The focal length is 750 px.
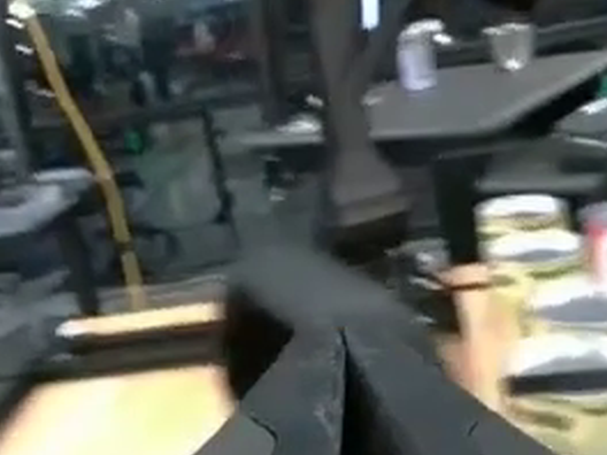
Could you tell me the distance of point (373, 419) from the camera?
81 mm

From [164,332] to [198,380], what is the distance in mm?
115

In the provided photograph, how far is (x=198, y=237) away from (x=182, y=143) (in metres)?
0.482

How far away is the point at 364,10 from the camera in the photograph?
1.371 ft

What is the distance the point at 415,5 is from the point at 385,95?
0.964 m

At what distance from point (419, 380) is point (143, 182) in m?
3.677

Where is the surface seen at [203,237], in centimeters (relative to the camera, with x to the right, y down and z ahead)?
(-50.9, 5.0, 374.8)

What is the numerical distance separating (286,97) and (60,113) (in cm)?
251.8

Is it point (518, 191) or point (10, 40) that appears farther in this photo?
point (10, 40)

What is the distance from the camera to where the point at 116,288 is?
3284 millimetres

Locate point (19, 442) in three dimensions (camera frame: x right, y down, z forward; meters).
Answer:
(-0.261, 0.197, 0.672)

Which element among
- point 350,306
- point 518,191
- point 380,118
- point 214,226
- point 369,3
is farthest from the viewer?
point 214,226

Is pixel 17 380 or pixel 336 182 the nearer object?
pixel 336 182

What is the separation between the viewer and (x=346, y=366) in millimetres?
88

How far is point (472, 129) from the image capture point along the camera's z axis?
1.022 m

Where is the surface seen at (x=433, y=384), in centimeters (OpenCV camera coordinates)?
(1.4, 1.7, 8.2)

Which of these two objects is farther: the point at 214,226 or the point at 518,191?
the point at 214,226

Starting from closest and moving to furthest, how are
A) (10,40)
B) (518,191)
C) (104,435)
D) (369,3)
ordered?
(369,3) → (104,435) → (518,191) → (10,40)

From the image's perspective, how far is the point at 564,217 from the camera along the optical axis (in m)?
0.601

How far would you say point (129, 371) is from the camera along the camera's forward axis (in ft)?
2.555

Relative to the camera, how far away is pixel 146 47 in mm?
3545

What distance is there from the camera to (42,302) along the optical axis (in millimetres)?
3036

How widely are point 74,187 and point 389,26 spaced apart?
6.697 ft
